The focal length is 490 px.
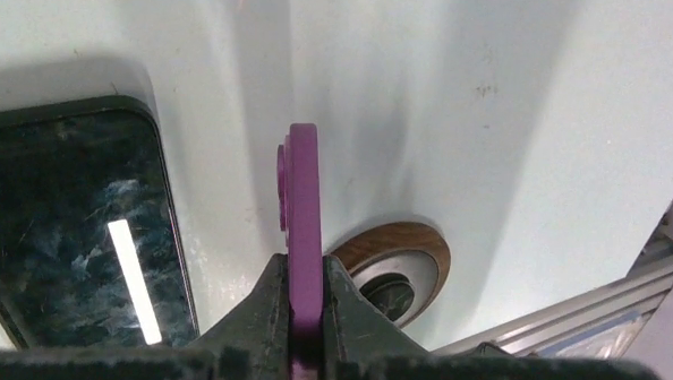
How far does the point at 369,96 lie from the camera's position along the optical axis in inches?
7.77

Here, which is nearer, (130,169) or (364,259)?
(130,169)

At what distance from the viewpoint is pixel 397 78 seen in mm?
199

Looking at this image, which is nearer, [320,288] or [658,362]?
[320,288]

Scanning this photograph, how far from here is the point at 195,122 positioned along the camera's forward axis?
0.560 feet

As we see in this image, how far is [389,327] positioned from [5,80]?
129mm

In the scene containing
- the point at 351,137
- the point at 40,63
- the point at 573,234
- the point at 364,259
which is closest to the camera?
the point at 40,63

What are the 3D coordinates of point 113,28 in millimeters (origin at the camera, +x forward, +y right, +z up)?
(142, -66, 48)

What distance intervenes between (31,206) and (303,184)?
0.327 feet

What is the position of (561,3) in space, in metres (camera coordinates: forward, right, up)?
(0.214, 0.095, 0.079)

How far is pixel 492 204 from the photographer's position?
0.28 metres

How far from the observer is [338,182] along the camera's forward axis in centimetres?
21.8

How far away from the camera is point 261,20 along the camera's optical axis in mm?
161

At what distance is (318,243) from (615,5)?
0.20 metres

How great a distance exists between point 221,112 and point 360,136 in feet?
0.20

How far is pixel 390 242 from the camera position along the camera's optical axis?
248 mm

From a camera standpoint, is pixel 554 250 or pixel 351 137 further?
pixel 554 250

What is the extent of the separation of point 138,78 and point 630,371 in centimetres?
15.3

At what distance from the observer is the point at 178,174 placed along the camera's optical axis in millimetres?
180

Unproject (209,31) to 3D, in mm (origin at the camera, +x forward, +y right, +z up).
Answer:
(155, -41, 51)

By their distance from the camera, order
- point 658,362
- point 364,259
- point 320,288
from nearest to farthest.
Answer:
point 320,288 → point 364,259 → point 658,362

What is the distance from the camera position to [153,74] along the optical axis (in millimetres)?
154

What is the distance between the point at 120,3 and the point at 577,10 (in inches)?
7.42
